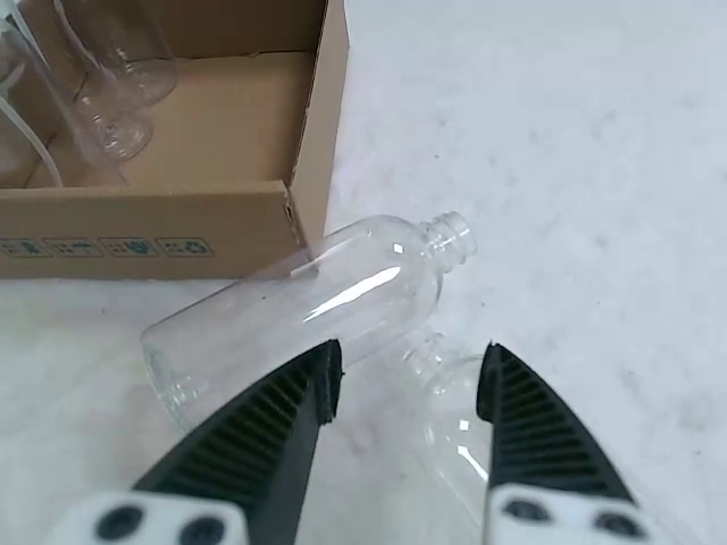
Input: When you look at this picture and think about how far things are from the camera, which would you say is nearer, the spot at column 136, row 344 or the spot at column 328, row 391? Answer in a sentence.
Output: Looking at the spot at column 136, row 344 and the spot at column 328, row 391, what sits nearer the lens is the spot at column 328, row 391.
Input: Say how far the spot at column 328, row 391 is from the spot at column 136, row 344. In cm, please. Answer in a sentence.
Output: The spot at column 328, row 391 and the spot at column 136, row 344 sit about 11 cm from each other.
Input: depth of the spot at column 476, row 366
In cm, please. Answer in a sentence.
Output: The spot at column 476, row 366 lies at roughly 18 cm from the camera.
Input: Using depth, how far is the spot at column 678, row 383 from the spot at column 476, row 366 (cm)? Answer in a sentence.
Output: The segment joining the spot at column 678, row 383 and the spot at column 476, row 366 has a length of 7 cm.
